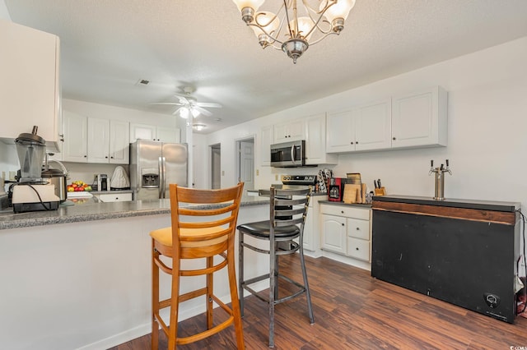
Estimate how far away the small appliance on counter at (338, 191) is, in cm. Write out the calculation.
Edges: (336, 177), (336, 202)
Real size ≈ 35.1 cm
Apparent size = 202 − 177 = 25 px
Focal length ≈ 240 px
Depth = focal length × real size / apparent size = 240 × 35.1 / 25 = 337.0 cm
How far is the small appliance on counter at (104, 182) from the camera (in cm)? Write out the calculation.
Edges: (103, 173), (103, 190)
Real size ≈ 30.2 cm
Apparent size = 190 − 173 = 17 px
Depth = focal length × real size / apparent size = 240 × 30.2 / 17 = 426.4 cm
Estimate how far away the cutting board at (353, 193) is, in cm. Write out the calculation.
Edges: (351, 183), (351, 203)
Real size ≈ 26.2 cm
Apparent size = 203 − 183 = 20 px
Depth = focal length × real size / apparent size = 240 × 26.2 / 20 = 314.4 cm
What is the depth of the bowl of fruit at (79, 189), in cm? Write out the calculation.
Edges: (67, 189), (91, 189)
Real size ≈ 38.3 cm
Apparent size = 91 − 67 = 24 px
Depth = focal length × real size / apparent size = 240 × 38.3 / 24 = 383.0 cm
